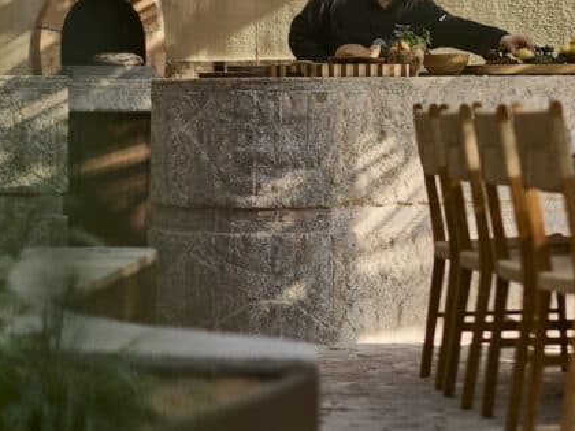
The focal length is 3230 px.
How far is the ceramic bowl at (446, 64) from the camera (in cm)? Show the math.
Opposite edges: (423, 62), (469, 62)
True size ≈ 17.1 cm
Size in pixels = 469 − 423 = 46 px
Distance = focal length × true size / size in pixels = 3230 × 17.1 / 46 = 1200.7 cm
